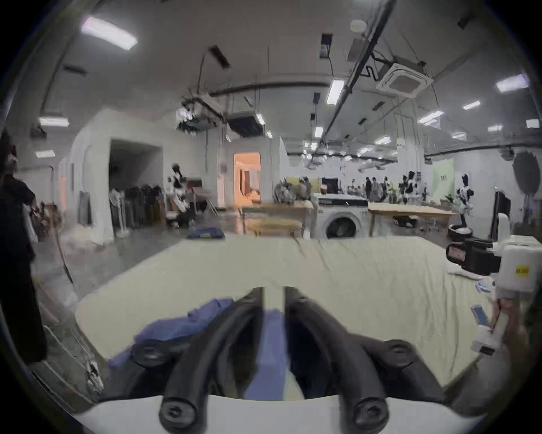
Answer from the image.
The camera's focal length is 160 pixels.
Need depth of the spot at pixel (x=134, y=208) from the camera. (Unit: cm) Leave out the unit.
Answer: 361.0
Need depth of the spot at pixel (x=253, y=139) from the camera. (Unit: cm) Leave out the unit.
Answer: 632.6
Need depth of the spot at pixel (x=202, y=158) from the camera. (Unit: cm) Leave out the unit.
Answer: 595.7
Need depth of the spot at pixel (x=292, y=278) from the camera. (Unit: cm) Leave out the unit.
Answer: 65.9
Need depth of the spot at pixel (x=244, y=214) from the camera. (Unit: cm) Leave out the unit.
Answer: 200.3
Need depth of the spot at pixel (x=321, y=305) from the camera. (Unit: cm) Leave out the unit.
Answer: 48.2
